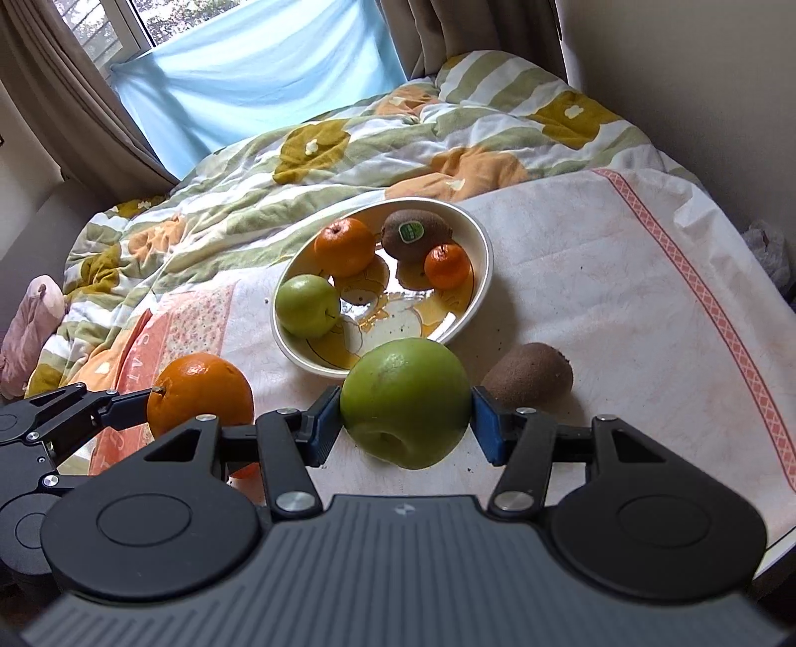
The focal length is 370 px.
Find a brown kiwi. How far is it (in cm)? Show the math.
Location: (410, 232)
Endpoints: (387, 252), (436, 214)
Span in the image = √((436 - 387)² + (252 - 214)²) = 62 px
Real span ≈ 5.5 cm
Depth = focal length · real span / span in the image = 370 · 5.5 / 62 = 32.8 cm
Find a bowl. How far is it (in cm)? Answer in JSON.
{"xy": [391, 302], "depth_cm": 32.0}
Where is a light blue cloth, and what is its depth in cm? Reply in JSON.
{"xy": [266, 66], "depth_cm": 119.0}
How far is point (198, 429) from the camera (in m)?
0.079
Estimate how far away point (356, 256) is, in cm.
33.4
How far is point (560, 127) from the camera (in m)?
0.726
